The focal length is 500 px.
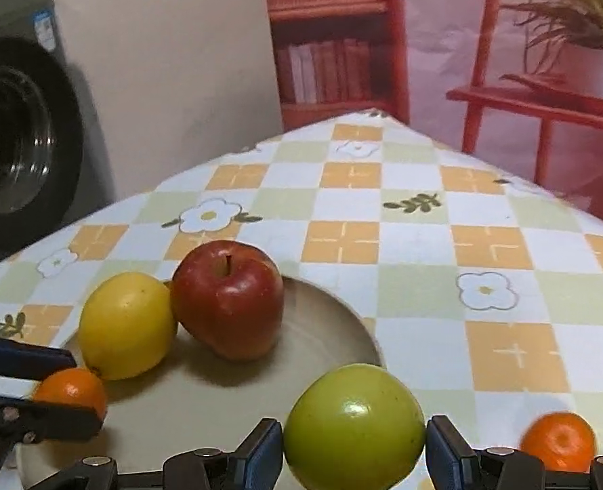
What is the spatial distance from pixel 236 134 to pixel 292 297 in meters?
0.990

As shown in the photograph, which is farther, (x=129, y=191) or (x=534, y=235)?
(x=129, y=191)

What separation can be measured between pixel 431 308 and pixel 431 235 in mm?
85

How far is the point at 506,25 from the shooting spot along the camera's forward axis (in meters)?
0.681

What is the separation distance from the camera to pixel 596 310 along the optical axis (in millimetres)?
286

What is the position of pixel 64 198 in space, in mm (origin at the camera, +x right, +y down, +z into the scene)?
(-581, -127, 1143)

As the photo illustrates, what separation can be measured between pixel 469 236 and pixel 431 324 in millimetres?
104

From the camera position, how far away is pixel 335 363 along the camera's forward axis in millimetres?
266

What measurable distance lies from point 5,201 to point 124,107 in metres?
0.395

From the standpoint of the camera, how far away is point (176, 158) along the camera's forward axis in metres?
1.303

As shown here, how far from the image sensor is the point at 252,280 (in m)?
0.261

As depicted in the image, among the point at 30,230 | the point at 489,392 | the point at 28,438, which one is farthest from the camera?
the point at 30,230

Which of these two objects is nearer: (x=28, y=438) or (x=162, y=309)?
(x=28, y=438)

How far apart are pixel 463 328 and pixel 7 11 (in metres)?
1.178

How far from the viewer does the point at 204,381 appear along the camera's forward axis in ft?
0.898

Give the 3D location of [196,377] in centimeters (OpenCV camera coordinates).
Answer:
(-6.1, 7.4, 27.6)

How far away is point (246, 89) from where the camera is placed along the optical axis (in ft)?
3.791

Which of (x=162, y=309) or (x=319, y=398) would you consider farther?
(x=162, y=309)

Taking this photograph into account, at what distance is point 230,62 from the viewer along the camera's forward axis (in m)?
1.126

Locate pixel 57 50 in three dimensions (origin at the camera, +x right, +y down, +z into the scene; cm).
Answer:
(-63.7, -51.8, 114.1)

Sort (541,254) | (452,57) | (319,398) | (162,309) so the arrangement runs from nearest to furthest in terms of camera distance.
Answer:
(319,398), (162,309), (541,254), (452,57)

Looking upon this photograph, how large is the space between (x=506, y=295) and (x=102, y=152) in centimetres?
126.9

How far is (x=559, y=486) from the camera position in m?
0.077
